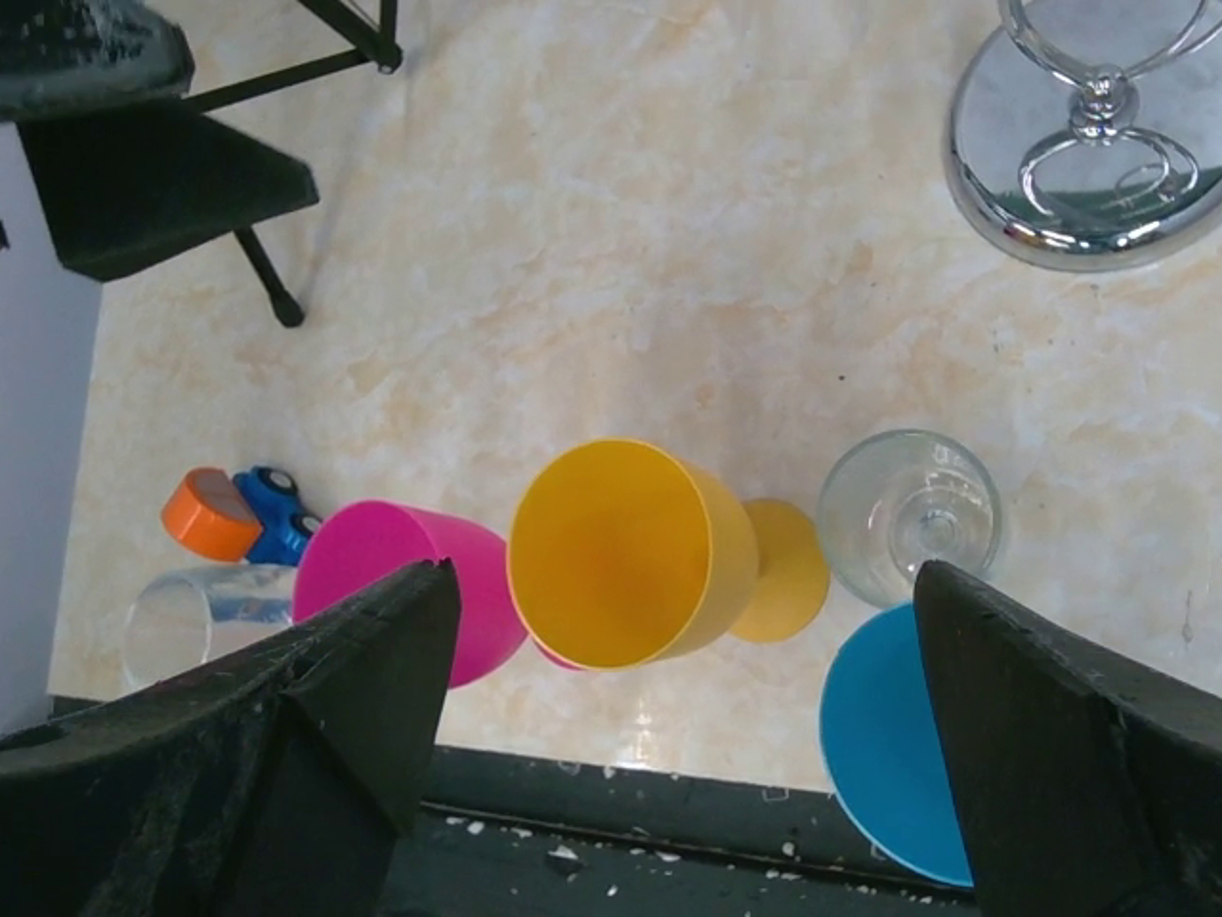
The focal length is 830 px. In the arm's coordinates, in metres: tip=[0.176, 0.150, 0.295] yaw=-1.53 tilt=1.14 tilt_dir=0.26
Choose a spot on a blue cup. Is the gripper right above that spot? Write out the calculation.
Blue cup: pixel (877, 726)
Where the gripper would land: (934, 626)
Gap right in the picture: about 0.006 m, after correcting for the viewing angle (in raw pixels, the point is left of the landing spot)
Gap up in the picture: about -0.035 m
Picture right, in the arm's axes = (cos(yaw), sin(yaw)) = (cos(-1.53), sin(-1.53)) = (0.041, -0.999)
Picture up, in the arm's axes = (-sin(yaw), cos(yaw)) = (0.999, 0.041)
Move = gap right * picture right + gap up * picture up = 0.006 * (0.041, -0.999) + (-0.035) * (0.999, 0.041) = (-0.035, -0.007) m
Goal = tip + move = (0.176, 0.150) + (-0.035, -0.007) = (0.141, 0.143) m
Distance to move = sqrt((-0.035)^2 + (-0.007)^2) = 0.036 m
Lined up (within 0.02 m)? 0.036 >= 0.02, so no
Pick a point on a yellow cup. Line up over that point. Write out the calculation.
Yellow cup: pixel (657, 564)
Where the gripper would land: (934, 626)
Gap right in the picture: about -0.087 m
Gap up in the picture: about 0.022 m
Picture right, in the arm's axes = (cos(yaw), sin(yaw)) = (cos(-1.53), sin(-1.53)) = (0.041, -0.999)
Picture up, in the arm's axes = (-sin(yaw), cos(yaw)) = (0.999, 0.041)
Move = gap right * picture right + gap up * picture up = -0.087 * (0.041, -0.999) + 0.022 * (0.999, 0.041) = (0.018, 0.088) m
Goal = tip + move = (0.176, 0.150) + (0.018, 0.088) = (0.194, 0.238) m
Distance to move = sqrt(0.018^2 + 0.088^2) = 0.090 m
Lined up to begin with (within 0.02 m)? 0.090 >= 0.02, so no
